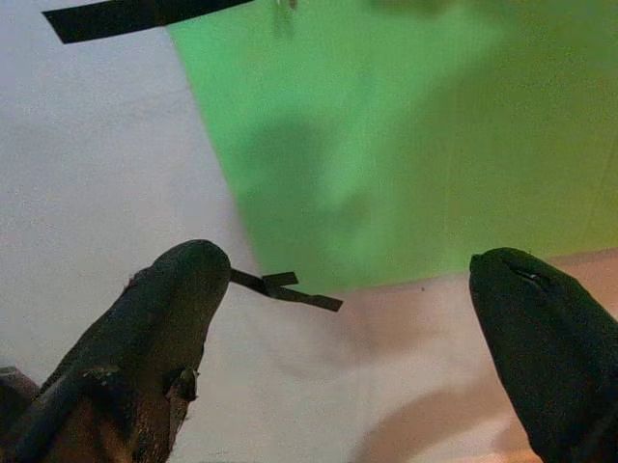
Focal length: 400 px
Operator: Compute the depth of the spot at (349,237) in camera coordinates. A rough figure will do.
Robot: 0.31 meters
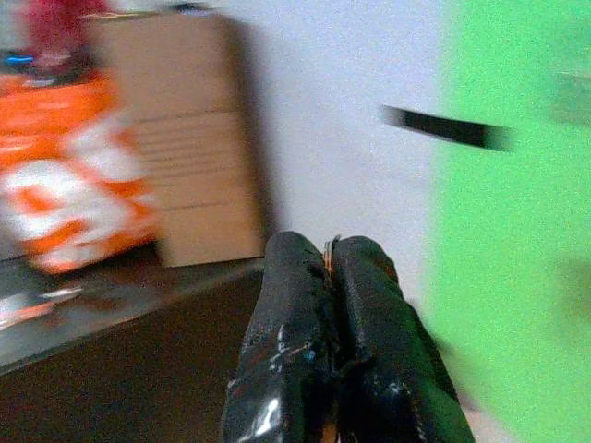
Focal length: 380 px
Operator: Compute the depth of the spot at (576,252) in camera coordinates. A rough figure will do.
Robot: 0.23 meters
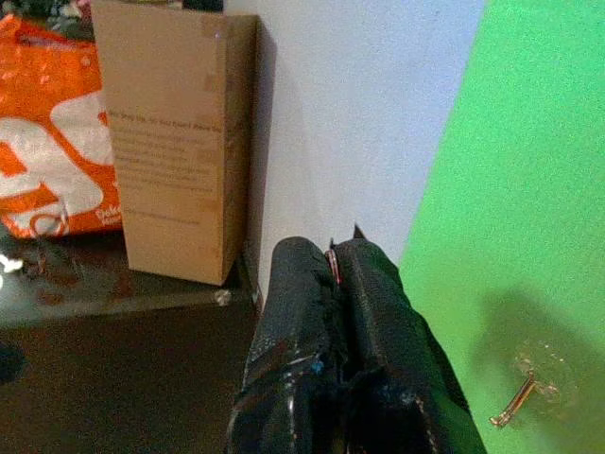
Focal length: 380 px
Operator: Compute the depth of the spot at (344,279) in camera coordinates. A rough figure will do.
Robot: 0.08 meters
